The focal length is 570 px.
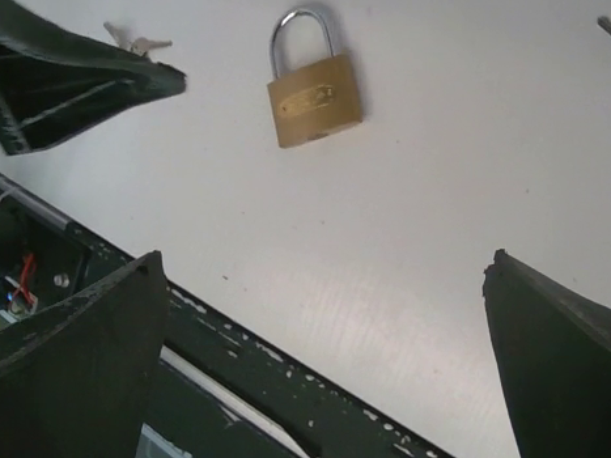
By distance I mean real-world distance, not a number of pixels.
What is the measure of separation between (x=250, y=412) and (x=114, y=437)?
0.350 meters

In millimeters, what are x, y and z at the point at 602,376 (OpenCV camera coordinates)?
(45, 22, 84)

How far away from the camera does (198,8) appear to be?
0.469 meters

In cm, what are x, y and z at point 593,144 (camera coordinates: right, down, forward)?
(17.2, -5.0, 32.5)

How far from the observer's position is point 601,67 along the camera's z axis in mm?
321

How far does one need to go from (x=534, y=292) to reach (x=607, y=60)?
0.890ft

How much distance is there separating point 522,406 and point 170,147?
0.415m

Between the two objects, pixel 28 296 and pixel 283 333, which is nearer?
pixel 283 333

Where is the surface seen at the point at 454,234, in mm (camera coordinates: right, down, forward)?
(98, 4, 368)

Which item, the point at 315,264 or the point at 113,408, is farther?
the point at 315,264

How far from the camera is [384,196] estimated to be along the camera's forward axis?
39.1 centimetres

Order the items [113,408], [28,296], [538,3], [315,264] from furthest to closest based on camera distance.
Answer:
[28,296] → [315,264] → [538,3] → [113,408]

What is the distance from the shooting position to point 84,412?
99mm

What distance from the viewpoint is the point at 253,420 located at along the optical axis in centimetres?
44.6

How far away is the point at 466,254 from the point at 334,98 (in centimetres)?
14.0

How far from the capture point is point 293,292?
0.429 meters

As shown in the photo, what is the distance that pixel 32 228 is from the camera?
563 mm

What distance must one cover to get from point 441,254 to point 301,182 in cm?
11.8

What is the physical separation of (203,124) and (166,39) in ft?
0.286

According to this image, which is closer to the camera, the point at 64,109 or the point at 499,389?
the point at 64,109

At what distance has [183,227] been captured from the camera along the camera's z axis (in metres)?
0.481

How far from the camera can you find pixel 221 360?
462 mm

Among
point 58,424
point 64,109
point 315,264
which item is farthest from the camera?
point 315,264
